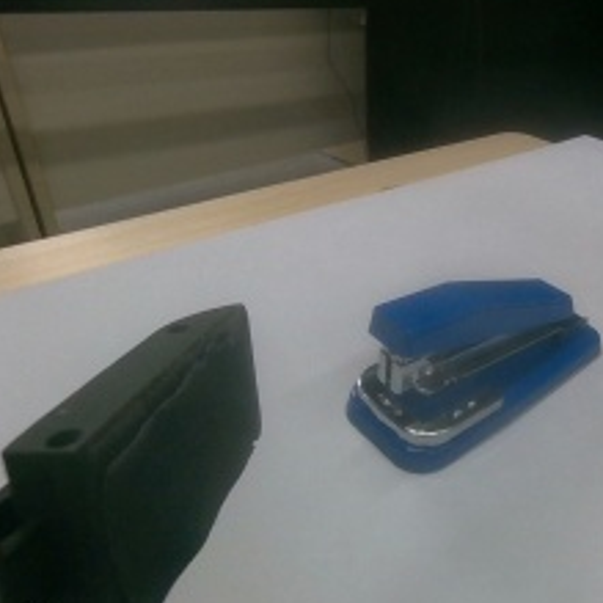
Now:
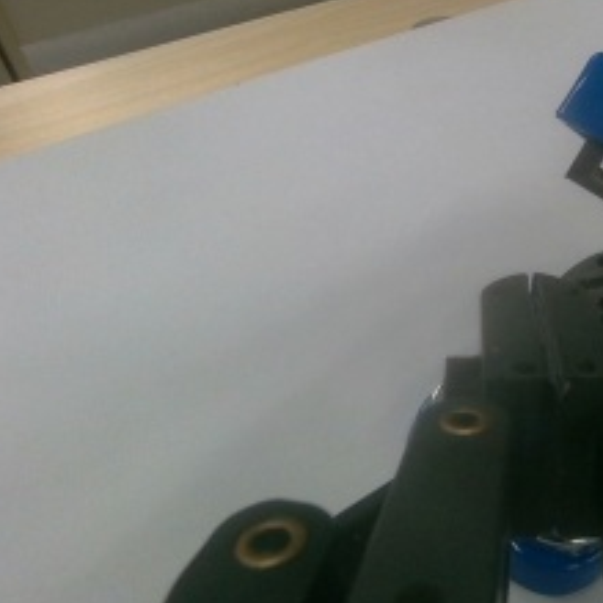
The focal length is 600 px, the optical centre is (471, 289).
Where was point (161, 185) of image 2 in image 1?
[204, 280]
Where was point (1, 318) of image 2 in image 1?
[109, 346]
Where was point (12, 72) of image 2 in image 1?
[42, 231]
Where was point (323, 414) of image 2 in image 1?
[298, 393]
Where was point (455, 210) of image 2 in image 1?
[389, 296]
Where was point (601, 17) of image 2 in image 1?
[507, 185]
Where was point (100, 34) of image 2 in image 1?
[122, 201]
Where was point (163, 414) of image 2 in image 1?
hidden
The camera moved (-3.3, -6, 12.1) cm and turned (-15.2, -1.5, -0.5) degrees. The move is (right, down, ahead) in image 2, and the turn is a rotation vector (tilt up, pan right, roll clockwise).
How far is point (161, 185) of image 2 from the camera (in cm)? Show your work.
Same point in image 1: (204, 280)
Lens distortion: small
With the camera's turn undone = (204, 280) rotated by (15.2, 1.5, 0.5) degrees = (213, 115)
Disparity in y = 115 - 185 = -70 px
Pixels from centre = 115 - 289 = -174 px
Depth = (focal length * move down - pixels from centre * move ahead) / disparity = (600 * (-6) - (-174) * 12.1) / (-70) = (-3600 - (-2105.4)) / (-70) = -1494.6 / (-70) = 21.4 cm
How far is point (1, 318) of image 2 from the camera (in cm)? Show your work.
Same point in image 1: (109, 346)
Lens distortion: too large to triangulate
Estimated depth: about 17.3 cm
